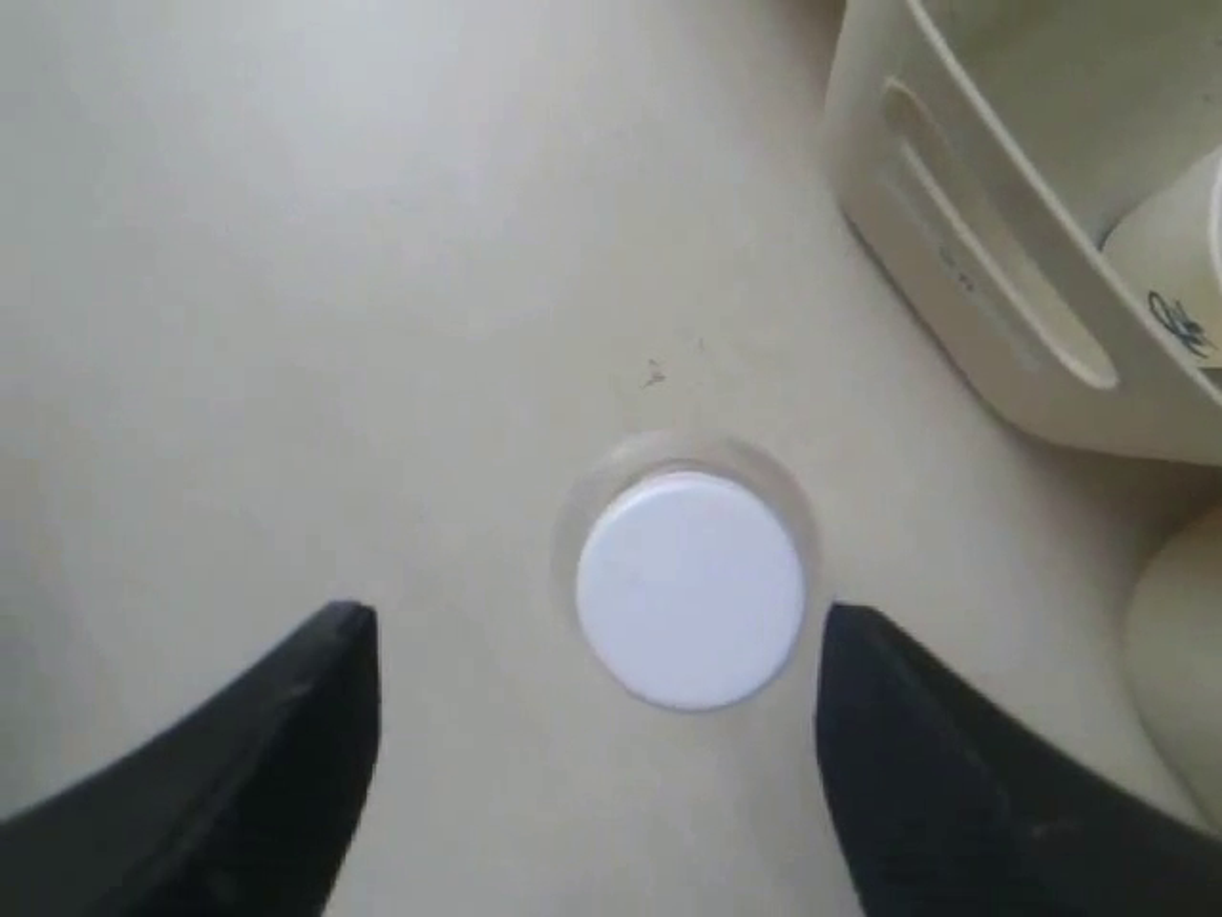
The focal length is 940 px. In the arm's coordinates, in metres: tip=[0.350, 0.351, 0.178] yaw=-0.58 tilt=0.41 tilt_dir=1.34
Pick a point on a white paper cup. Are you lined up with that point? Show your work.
White paper cup: at (1165, 249)
Going straight down, the gripper lands at: (632, 617)
Gap right in the image ≈ 0.124 m
Gap up in the image ≈ 0.080 m
Image right, in the arm's axes = (cos(yaw), sin(yaw)) = (cos(-0.58), sin(-0.58)) = (0.836, -0.548)
Image up, in the arm's axes = (-sin(yaw), cos(yaw)) = (0.548, 0.836)
Move = gap right × image right + gap up × image up = 0.124 × (0.836, -0.548) + 0.080 × (0.548, 0.836) = (0.148, -0.001) m
New position = tip + move = (0.350, 0.351) + (0.148, -0.001) = (0.498, 0.350) m
Distance to move = √(0.148² + (-0.001)²) = 0.148 m
Lined up (within 0.02 m)? 0.148 ≥ 0.02, so no
